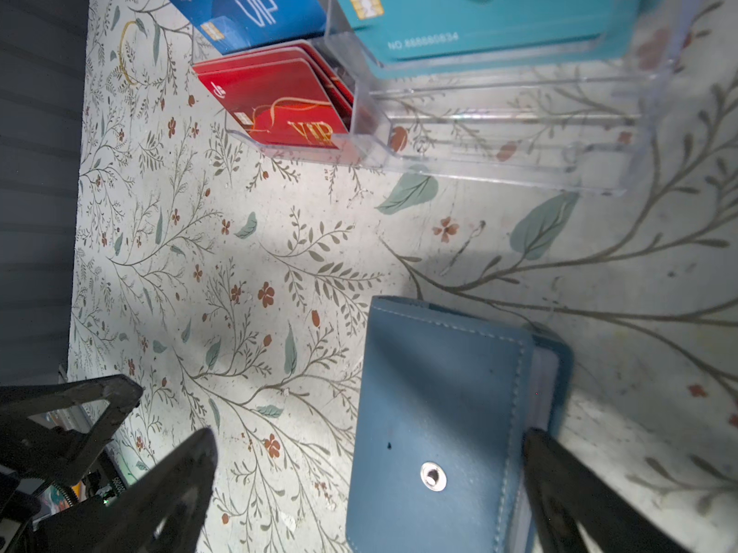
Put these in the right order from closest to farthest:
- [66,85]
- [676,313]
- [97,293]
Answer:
[676,313] < [97,293] < [66,85]

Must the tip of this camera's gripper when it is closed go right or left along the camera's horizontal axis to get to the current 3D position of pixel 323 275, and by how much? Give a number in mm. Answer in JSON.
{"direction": "left", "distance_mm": 27}

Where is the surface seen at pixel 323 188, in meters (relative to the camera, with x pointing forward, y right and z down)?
(0.182, -0.027, -0.049)

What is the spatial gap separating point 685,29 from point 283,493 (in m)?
0.281

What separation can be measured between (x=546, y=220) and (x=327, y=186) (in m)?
0.115

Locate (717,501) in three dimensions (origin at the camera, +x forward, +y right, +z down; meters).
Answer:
(0.094, 0.105, 0.063)

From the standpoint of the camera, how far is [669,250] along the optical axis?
0.098 metres

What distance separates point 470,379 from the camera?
10.0cm

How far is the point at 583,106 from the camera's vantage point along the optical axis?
0.109 meters

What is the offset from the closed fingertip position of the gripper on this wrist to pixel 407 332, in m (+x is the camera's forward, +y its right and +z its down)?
(0.020, 0.014, -0.029)

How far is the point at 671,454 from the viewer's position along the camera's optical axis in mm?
99

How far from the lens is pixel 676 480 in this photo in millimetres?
99

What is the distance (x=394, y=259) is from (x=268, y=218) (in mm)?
103

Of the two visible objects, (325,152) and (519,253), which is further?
(325,152)

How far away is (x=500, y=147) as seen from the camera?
12.5 cm

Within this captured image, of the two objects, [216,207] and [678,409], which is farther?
[216,207]

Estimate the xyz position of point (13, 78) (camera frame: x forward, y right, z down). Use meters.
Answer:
(0.419, -0.486, -0.254)

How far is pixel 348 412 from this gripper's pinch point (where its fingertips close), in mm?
84

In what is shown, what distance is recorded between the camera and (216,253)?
9.83 inches

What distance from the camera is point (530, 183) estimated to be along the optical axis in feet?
0.393

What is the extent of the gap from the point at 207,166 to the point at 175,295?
117 millimetres

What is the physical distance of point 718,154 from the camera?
91mm

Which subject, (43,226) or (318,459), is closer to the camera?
(318,459)

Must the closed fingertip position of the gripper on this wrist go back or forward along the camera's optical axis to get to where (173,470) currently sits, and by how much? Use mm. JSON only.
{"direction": "back", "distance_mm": 18}

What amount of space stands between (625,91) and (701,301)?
6.8 cm

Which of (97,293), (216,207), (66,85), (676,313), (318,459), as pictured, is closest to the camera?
(676,313)

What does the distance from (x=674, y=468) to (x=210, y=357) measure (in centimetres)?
27.8
